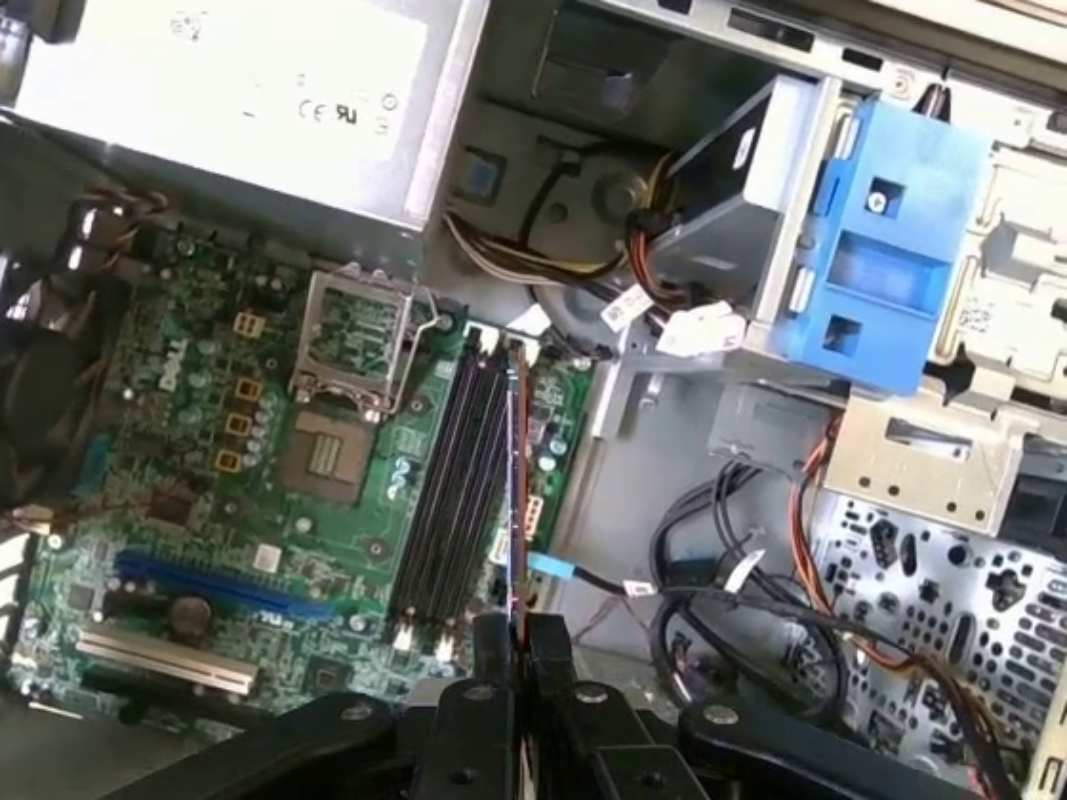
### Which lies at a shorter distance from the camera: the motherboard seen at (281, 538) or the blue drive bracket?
The blue drive bracket

